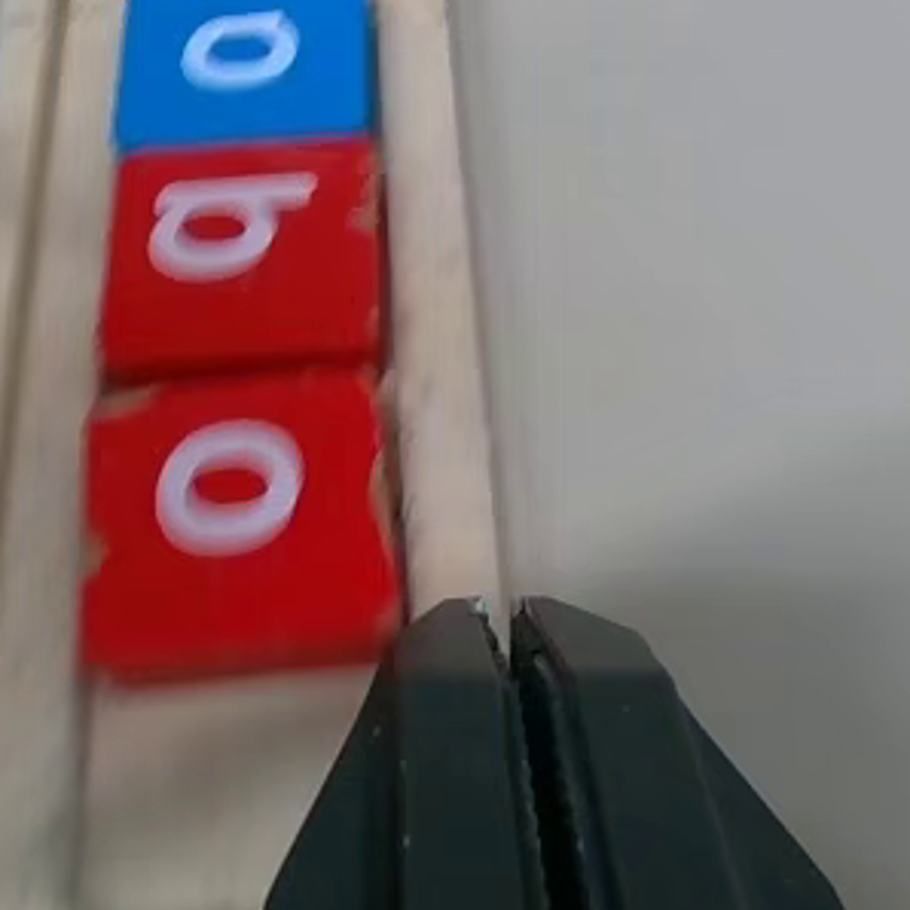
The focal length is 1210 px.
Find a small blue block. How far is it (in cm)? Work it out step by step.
Location: (233, 50)
Edge pixels: (123, 62), (370, 43)
Apparent size = √((370 − 123)² + (62 − 43)²) = 248 px
Real size ≈ 3.1 cm
Distance from the camera = focal length × real size ÷ apparent size = 1210 × 3.1 ÷ 248 = 15.1 cm
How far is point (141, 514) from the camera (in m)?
0.118
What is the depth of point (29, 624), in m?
0.121
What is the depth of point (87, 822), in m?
0.112
